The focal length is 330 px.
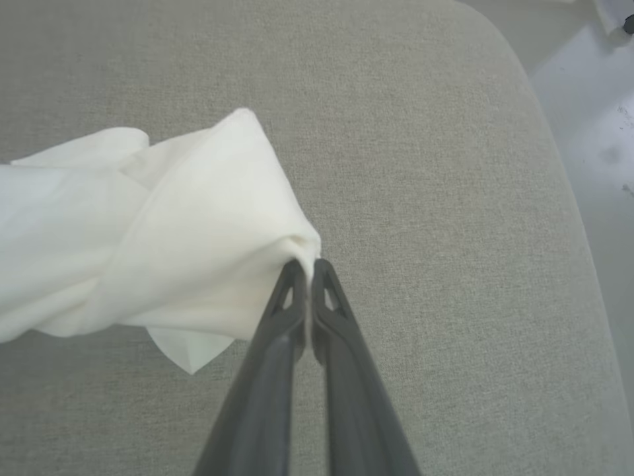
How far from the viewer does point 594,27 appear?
884 millimetres

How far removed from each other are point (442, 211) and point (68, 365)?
23.2cm

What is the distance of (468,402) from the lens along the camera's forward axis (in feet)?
0.63

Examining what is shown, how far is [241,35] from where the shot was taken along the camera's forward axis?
227 millimetres

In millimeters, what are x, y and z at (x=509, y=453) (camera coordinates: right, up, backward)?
(111, -124, -189)

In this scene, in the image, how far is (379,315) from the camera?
0.19 meters

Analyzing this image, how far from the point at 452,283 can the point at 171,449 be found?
7.14 inches

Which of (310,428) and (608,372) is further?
(608,372)

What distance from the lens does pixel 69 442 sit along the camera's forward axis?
14.1 centimetres

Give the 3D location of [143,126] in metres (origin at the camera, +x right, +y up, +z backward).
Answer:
(-0.104, 0.067, -0.188)

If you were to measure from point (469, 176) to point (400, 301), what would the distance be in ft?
0.35

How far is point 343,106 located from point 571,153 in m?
0.74

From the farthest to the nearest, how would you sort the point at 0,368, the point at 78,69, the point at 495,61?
the point at 495,61
the point at 78,69
the point at 0,368

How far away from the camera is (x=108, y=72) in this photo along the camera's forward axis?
193mm

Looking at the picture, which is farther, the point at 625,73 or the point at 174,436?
the point at 625,73

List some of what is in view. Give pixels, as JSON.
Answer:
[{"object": "garment", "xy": [71, 231]}]

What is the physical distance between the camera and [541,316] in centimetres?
22.1

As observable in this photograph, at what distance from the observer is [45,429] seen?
0.457 feet
